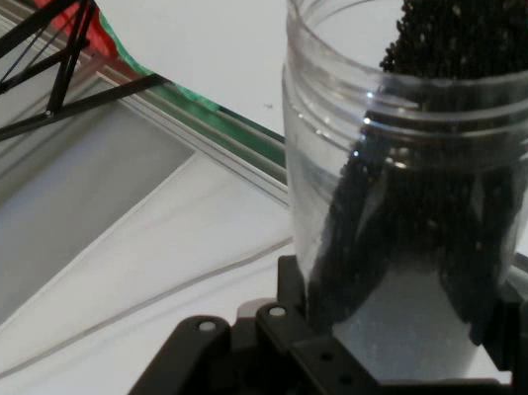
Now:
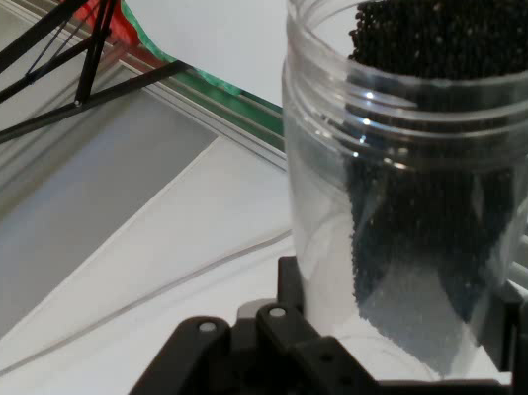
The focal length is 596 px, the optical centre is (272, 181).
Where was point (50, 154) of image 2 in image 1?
[21, 165]
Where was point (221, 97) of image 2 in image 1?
[200, 112]
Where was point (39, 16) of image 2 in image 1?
[14, 23]
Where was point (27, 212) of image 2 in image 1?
out of view
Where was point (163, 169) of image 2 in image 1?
[138, 184]
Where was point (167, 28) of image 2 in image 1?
[145, 40]
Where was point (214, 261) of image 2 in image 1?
[187, 280]
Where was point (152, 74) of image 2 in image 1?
[128, 86]
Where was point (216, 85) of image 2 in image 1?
[194, 100]
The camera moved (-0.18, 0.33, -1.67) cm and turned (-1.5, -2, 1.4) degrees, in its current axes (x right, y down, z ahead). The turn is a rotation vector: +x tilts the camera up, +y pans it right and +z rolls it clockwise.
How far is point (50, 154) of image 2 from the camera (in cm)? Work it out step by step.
Match in image 1: (21, 165)
Lens distortion: small
With the camera's turn undone = (21, 165) rotated by (1.5, 2, -1.4) degrees = (44, 156)
Disparity in x = 44 - 50 = -6 px, too small to triangulate
Estimated depth: about 108.9 cm
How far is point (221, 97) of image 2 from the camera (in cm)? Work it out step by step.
Match in image 1: (200, 112)
Lens distortion: small
With the camera's turn undone = (200, 112) rotated by (1.5, 2, -1.4) degrees = (219, 98)
Disparity in x = 219 - 221 = -2 px, too small to triangulate
Estimated depth: about 91.0 cm
